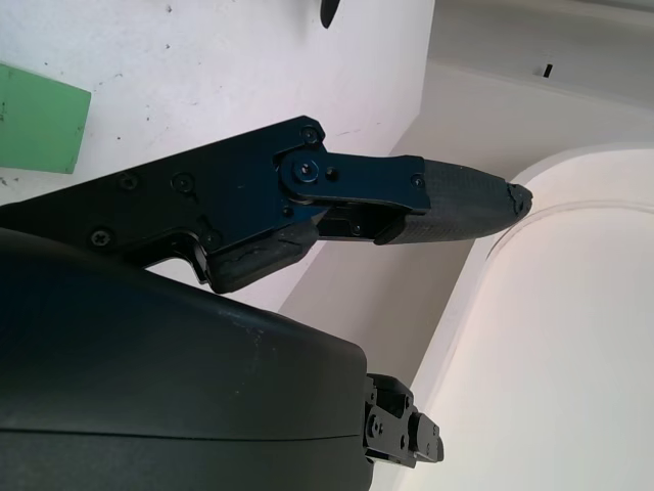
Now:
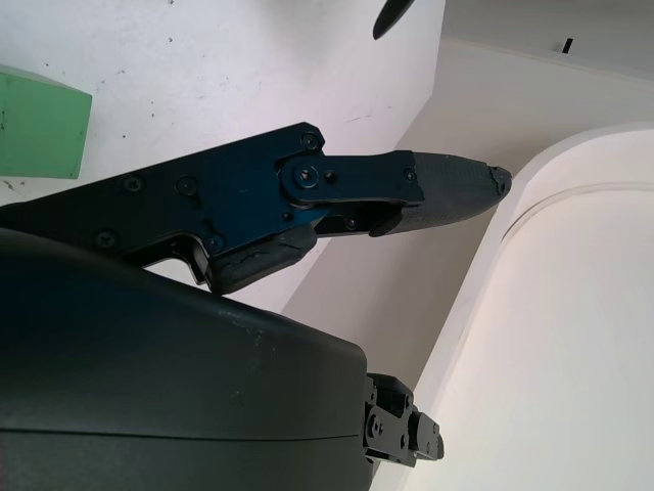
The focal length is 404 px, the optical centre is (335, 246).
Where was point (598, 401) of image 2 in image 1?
[584, 414]
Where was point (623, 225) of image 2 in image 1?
[605, 241]
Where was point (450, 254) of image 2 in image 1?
[437, 268]
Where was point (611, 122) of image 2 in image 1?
[591, 142]
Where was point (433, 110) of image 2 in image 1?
[421, 129]
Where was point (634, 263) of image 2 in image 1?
[616, 278]
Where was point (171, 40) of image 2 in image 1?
[168, 46]
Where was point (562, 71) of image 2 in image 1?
[544, 93]
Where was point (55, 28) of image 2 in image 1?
[56, 28]
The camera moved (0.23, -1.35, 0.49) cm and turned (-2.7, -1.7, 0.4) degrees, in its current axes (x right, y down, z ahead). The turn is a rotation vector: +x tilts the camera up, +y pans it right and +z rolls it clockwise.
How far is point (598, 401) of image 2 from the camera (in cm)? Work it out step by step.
Same point in image 1: (584, 414)
Lens distortion: small
With the camera's turn undone = (584, 414) rotated by (2.7, 1.7, -0.4) degrees = (597, 393)
Parallax in y = 393 − 401 = -8 px, too small to triangulate
Depth by eye ≈ 82.4 cm
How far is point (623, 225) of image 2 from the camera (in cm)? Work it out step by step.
Same point in image 1: (605, 241)
Lens distortion: small
With the camera's turn undone = (605, 241) rotated by (2.7, 1.7, -0.4) degrees = (623, 220)
Parallax in y = 220 − 225 = -5 px, too small to triangulate
Depth by eye ≈ 103.2 cm
